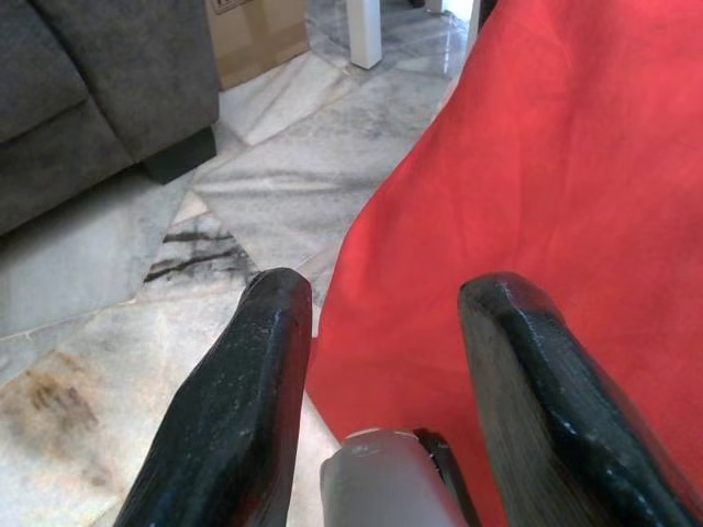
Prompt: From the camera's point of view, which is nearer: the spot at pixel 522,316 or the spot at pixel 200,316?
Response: The spot at pixel 522,316 is the nearer one.

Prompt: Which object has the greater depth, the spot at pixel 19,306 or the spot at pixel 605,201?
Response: The spot at pixel 19,306 is further.

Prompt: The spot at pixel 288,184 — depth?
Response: Looks like 81.2 cm.

